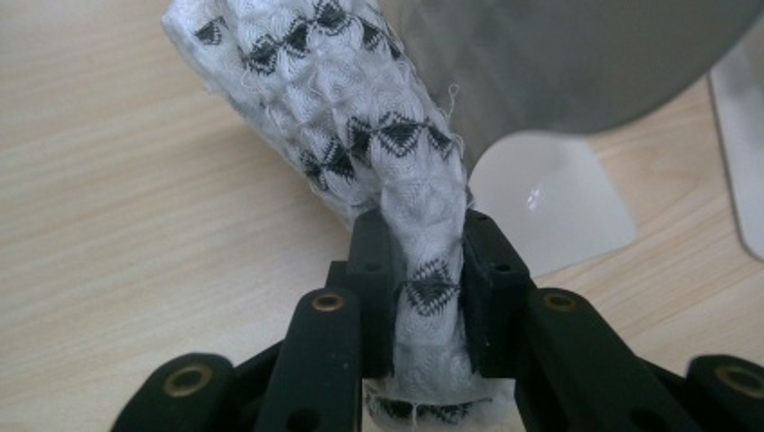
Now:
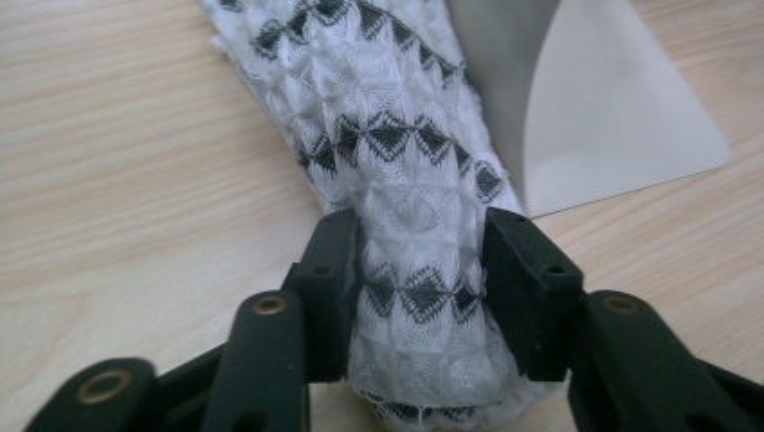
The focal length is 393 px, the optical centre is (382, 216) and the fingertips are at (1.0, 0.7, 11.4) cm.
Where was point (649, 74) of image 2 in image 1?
[576, 165]
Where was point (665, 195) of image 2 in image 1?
[583, 271]
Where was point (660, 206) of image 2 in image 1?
[578, 280]
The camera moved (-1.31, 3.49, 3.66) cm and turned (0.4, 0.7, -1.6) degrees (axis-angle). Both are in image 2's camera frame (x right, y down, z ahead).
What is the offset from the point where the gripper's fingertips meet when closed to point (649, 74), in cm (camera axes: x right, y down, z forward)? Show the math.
Same point in image 1: (576, 165)
Lens distortion: small
Corrected for the turn = (576, 165) rotated by (-0.4, -0.7, 1.6) degrees = (571, 173)
Disparity in y = 173 - 74 = 99 px
Pixels from centre = 173 - 216 = -43 px
Depth = (focal length × move down - pixels from centre × move ahead) / disparity = (393 × 3.49 - (-43) × 3.66) / 99 = (1371.57 - (-157.38)) / 99 = 1528.95 / 99 = 15.4 cm
Right of the camera ≈ 10.6 cm
Down from the camera ≈ -5.7 cm
From the fingertips = (right, down, depth) - fingertips = (10.6, -5.7, 15.4) - (1.0, 0.7, 11.4) = (9.6, -6.4, 4.0) cm
Between the fingers? no
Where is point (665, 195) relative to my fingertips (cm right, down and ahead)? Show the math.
Same point in image 1: (583, 271)
Lens distortion: small
Corrected for the turn = (583, 271) rotated by (-0.4, -0.7, 1.6) degrees = (576, 279)
Disparity in x = 576 - 665 = -89 px
Pixels from centre = 576 - 382 = 194 px
Depth = (focal length × move right - pixels from centre × move ahead) / disparity = (393 × (-1.31) - 194 × 3.66) / (-89) = (-514.83 - 710.04) / (-89) = -1224.87 / (-89) = 13.8 cm
Right of the camera = (x - centre x) × depth / focal length = (665 - 382) × 13.8 / 393 = 9.9 cm
Down from the camera = (y - centre y) × depth / focal length = (195 - 216) × 13.8 / 393 = -0.7 cm
From the fingertips = (right, down, depth) - fingertips = (9.9, -0.7, 13.8) - (1.0, 0.7, 11.4) = (8.9, -1.4, 2.4) cm
Between the fingers? no
